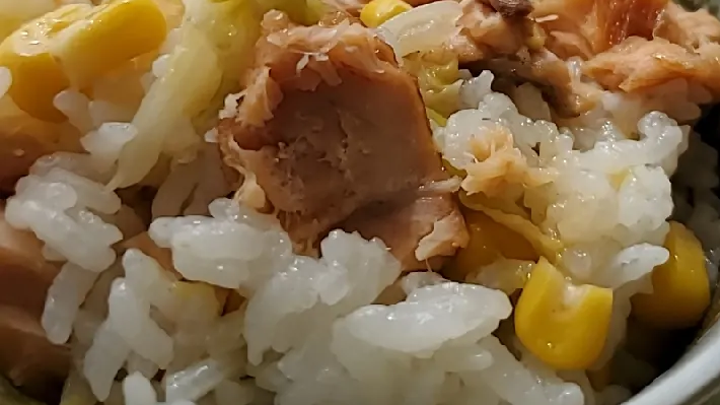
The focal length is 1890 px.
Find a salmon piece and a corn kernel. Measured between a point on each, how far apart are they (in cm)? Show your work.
Salmon piece: pixel (341, 140), depth ≈ 22.7 cm
Corn kernel: pixel (676, 284), depth ≈ 23.2 cm
Gap across the image ≈ 4.5 cm
Depth gap = 23.2 - 22.7 = 0.5 cm
Distance = √(gap across the image² + depth gap²) = √(4.5² + 0.5²) = 4.5 cm
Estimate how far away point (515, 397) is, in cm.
22.2
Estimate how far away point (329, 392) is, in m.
0.221
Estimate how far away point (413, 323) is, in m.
0.221
